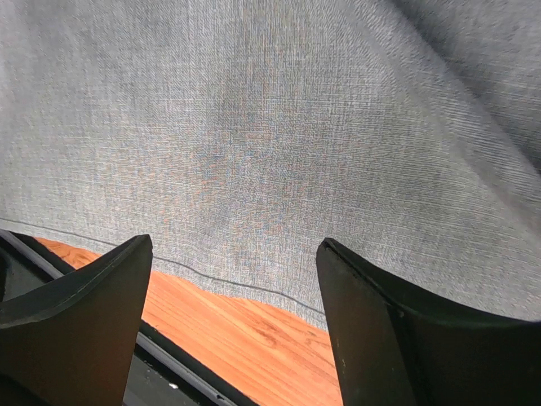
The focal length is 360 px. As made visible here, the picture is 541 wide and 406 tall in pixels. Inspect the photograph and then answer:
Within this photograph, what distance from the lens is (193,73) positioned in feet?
0.661

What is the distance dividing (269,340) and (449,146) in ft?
0.509

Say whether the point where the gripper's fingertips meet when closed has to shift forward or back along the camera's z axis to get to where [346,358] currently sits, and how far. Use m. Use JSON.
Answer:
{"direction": "back", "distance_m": 0.037}

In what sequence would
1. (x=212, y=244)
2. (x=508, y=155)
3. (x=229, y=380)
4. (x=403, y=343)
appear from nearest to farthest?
(x=403, y=343), (x=508, y=155), (x=212, y=244), (x=229, y=380)

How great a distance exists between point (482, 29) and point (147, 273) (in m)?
0.163

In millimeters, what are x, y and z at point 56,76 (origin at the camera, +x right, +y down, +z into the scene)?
(-151, -89, 240)

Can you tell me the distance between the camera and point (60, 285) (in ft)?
0.291

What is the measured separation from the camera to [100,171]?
25.1 centimetres

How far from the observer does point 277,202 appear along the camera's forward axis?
0.205 m

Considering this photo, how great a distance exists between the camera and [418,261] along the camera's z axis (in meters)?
0.186

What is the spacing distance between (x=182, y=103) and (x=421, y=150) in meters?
0.130

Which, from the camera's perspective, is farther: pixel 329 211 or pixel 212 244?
pixel 212 244

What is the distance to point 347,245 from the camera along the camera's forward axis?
197mm

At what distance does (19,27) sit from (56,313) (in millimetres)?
263

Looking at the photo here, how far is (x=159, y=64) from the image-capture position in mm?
208

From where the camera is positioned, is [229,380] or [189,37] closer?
[189,37]

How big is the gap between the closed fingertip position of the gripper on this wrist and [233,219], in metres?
0.072

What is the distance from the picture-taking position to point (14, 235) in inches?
12.90

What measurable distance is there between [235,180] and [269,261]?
5.2 cm

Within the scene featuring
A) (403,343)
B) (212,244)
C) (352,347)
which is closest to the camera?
(403,343)

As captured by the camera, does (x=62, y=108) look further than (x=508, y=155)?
Yes

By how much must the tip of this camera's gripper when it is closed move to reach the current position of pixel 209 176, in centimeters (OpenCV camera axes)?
(-2.1, -3.2, 6.8)

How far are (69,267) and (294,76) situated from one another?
0.261 metres

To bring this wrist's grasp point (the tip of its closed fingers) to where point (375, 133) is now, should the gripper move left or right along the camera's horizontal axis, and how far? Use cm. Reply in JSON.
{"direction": "right", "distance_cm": 6.4}

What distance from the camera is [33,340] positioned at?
6.1 centimetres

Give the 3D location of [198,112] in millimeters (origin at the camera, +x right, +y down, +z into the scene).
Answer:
(-42, -53, 208)

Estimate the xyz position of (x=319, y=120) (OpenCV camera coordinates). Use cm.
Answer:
(2.4, -4.1, 18.3)
